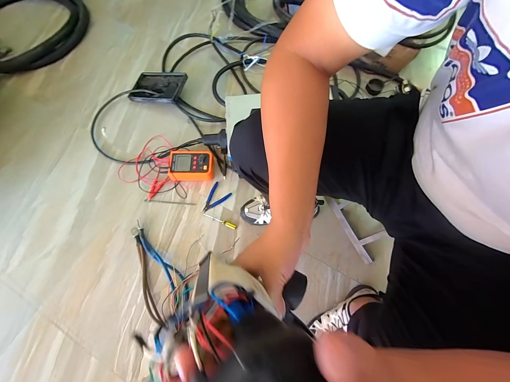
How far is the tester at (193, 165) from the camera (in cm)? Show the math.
Edges: (168, 165), (213, 165)
Actual span across the view ≈ 17.4 cm
Span in the image = 213 − 168 = 45 px
Focal length ≈ 220 px
Distance from the camera = focal length × actual span / span in the image = 220 × 17.4 / 45 = 85.1 cm
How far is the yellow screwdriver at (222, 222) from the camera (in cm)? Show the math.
Edges: (202, 214), (237, 228)
Actual span across the view ≈ 13.5 cm
Span in the image = √((237 − 202)² + (228 − 214)²) = 38 px
Distance from the camera = focal length × actual span / span in the image = 220 × 13.5 / 38 = 78.2 cm
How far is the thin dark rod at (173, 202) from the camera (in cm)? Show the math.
Edges: (144, 200), (196, 204)
Actual span across the view ≈ 19.9 cm
Span in the image = √((196 − 144)² + (204 − 200)²) = 52 px
Distance from the camera = focal length × actual span / span in the image = 220 × 19.9 / 52 = 84.2 cm
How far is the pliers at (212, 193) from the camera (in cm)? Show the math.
Edges: (202, 211), (232, 193)
Actual span across the view ≈ 13.2 cm
Span in the image = √((232 − 202)² + (211 − 193)²) = 35 px
Distance from the camera = focal length × actual span / span in the image = 220 × 13.2 / 35 = 83.0 cm
